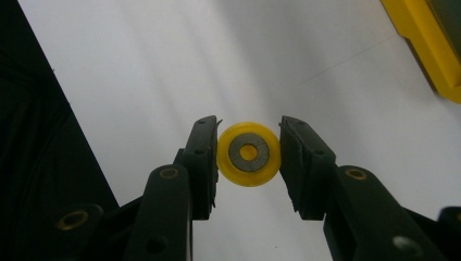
Grasp planning: width of the small yellow wheel?
Maybe 2.3 centimetres.

Tell me how far into the scene the small yellow wheel sits, measured from the camera.
8.8 centimetres or so.

